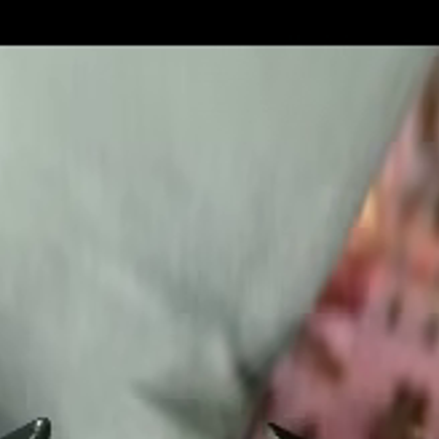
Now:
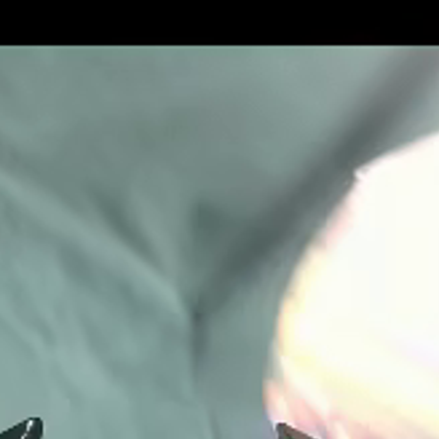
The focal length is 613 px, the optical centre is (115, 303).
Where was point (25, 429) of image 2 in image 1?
on the gripper
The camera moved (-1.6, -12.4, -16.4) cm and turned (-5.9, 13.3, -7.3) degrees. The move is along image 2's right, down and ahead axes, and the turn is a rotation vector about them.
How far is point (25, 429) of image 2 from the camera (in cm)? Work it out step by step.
Match in image 1: it moves with the camera, so can't triangulate
Estimated depth ≈ 18.1 cm
